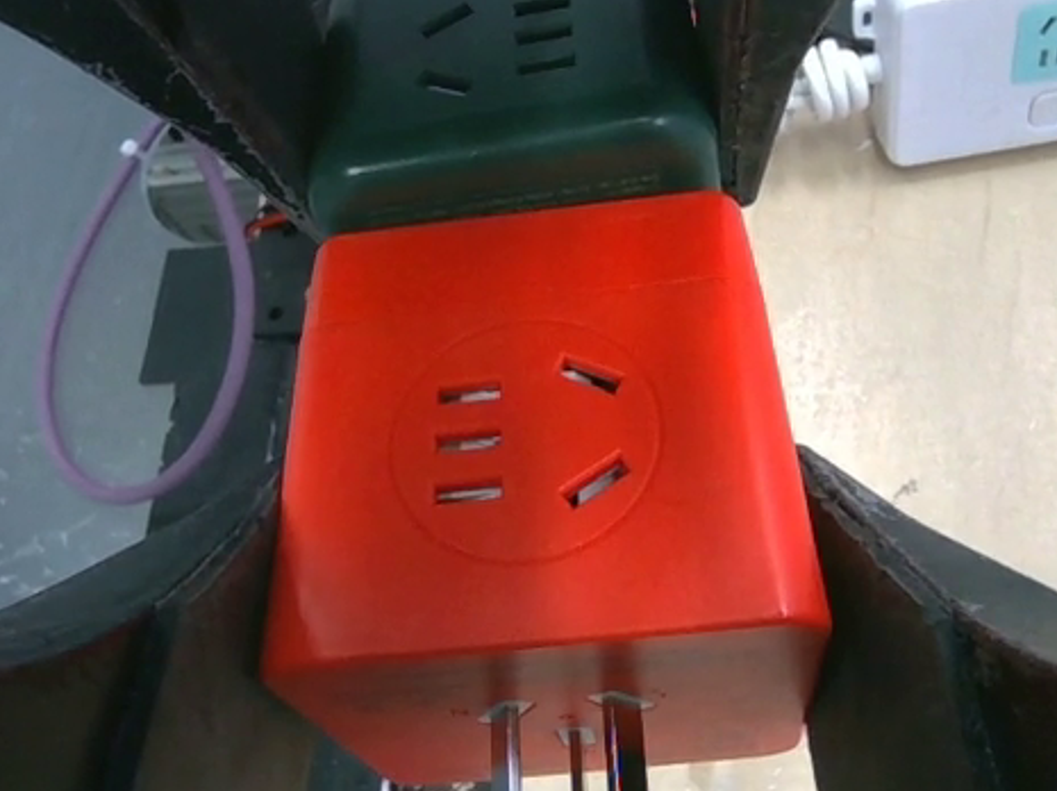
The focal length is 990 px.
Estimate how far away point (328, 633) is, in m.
0.10
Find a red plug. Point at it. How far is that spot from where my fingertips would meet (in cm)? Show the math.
Where the fingertips would meet: at (564, 470), depth: about 14.8 cm
Red plug: at (548, 533), depth: about 10.7 cm
Forward = object depth - fingertip depth = 10.7 - 14.8 = -4.1 cm
Right of the fingertips: about -0.1 cm
Down from the fingertips: about 0.0 cm
Distance = sqrt(forward^2 + right^2 + down^2) = sqrt((-4.1)^2 + (-0.1)^2 + 0.0^2) = 4.1 cm
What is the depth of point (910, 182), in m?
0.40
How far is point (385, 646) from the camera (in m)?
0.10
